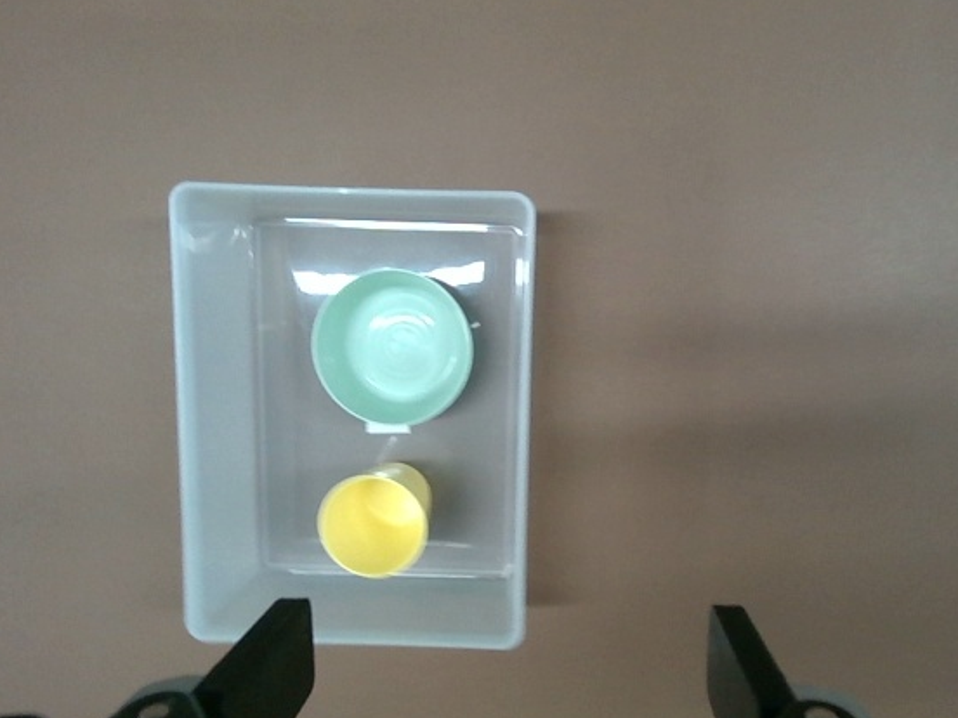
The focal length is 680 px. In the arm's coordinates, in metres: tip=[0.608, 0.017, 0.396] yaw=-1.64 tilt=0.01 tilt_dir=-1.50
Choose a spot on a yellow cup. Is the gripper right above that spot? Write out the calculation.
Yellow cup: at (374, 514)
Where the gripper would land: (538, 420)
Offset right in the image ≈ -0.131 m
Offset up in the image ≈ -0.067 m
Image right, in the arm's axes = (cos(yaw), sin(yaw)) = (cos(-1.64), sin(-1.64)) = (-0.069, -0.998)
Image up, in the arm's axes = (-sin(yaw), cos(yaw)) = (0.998, -0.069)
Move = offset right * image right + offset up * image up = -0.131 * (-0.069, -0.998) + (-0.067) * (0.998, -0.069) = (-0.058, 0.135) m
Target = tip + move = (0.608, 0.017) + (-0.058, 0.135) = (0.550, 0.152) m
Length of the move = sqrt((-0.058)^2 + 0.135^2) = 0.147 m
Lined up (within 0.02 m)? 0.147 >= 0.02, so no
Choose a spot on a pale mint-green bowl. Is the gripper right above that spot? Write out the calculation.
Pale mint-green bowl: at (389, 335)
Where the gripper would land: (538, 420)
Offset right in the image ≈ -0.122 m
Offset up in the image ≈ 0.073 m
Image right, in the arm's axes = (cos(yaw), sin(yaw)) = (cos(-1.64), sin(-1.64)) = (-0.069, -0.998)
Image up, in the arm's axes = (-sin(yaw), cos(yaw)) = (0.998, -0.069)
Move = offset right * image right + offset up * image up = -0.122 * (-0.069, -0.998) + 0.073 * (0.998, -0.069) = (0.081, 0.117) m
Target = tip + move = (0.608, 0.017) + (0.081, 0.117) = (0.689, 0.134) m
Length of the move = sqrt(0.081^2 + 0.117^2) = 0.142 m
Lined up (within 0.02 m)? 0.142 >= 0.02, so no
